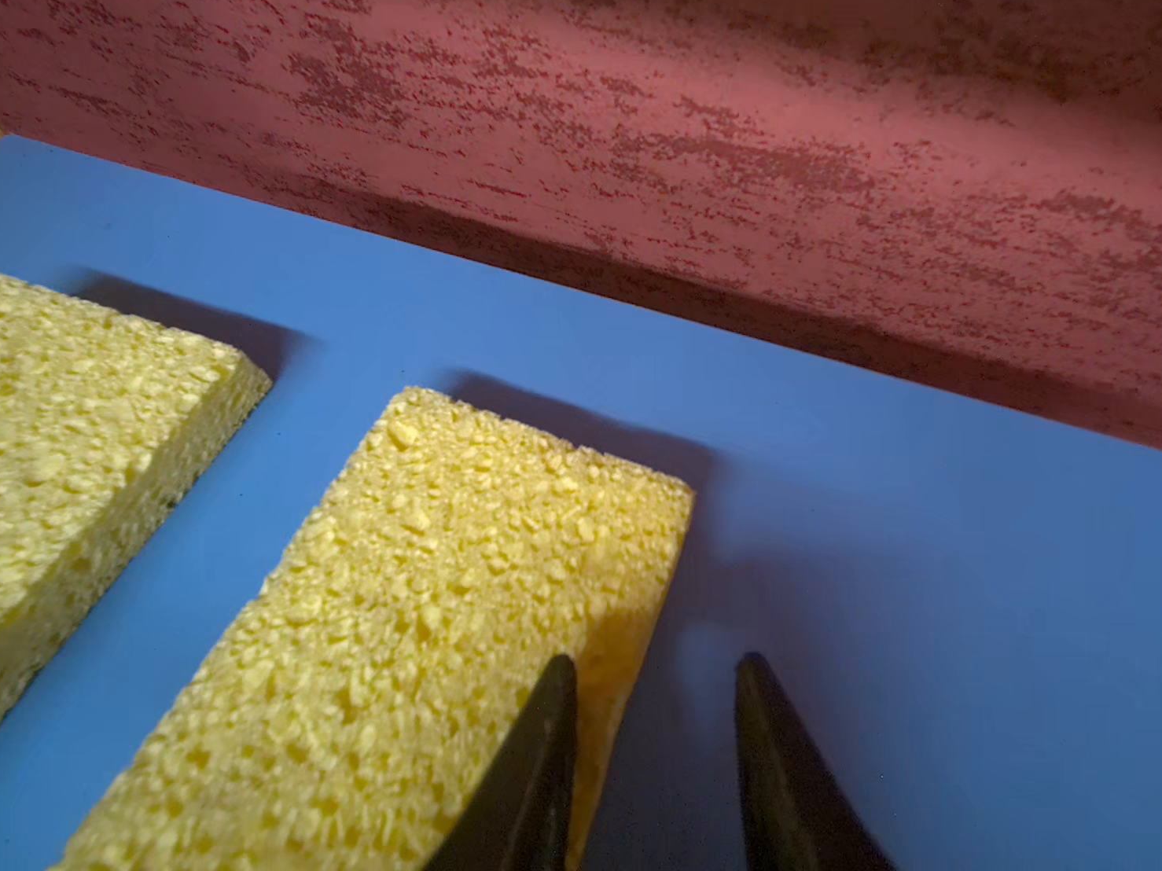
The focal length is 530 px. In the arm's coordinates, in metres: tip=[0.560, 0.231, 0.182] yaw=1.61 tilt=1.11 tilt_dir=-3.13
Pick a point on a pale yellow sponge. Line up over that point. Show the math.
Pale yellow sponge: at (72, 410)
Going straight down, the gripper lands at: (640, 692)
Gap right in the image ≈ -0.127 m
Gap up in the image ≈ 0.051 m
Image right, in the arm's axes = (cos(yaw), sin(yaw)) = (cos(1.61), sin(1.61)) = (-0.039, 0.999)
Image up, in the arm's axes = (-sin(yaw), cos(yaw)) = (-0.999, -0.039)
Move = gap right × image right + gap up × image up = -0.127 × (-0.039, 0.999) + 0.051 × (-0.999, -0.039) = (-0.046, -0.129) m
Target = tip + move = (0.560, 0.231) + (-0.046, -0.129) = (0.514, 0.102) m
Length of the move = √((-0.046)² + (-0.129)²) = 0.137 m
Already lined up (within 0.02 m)? 0.137 ≥ 0.02, so no
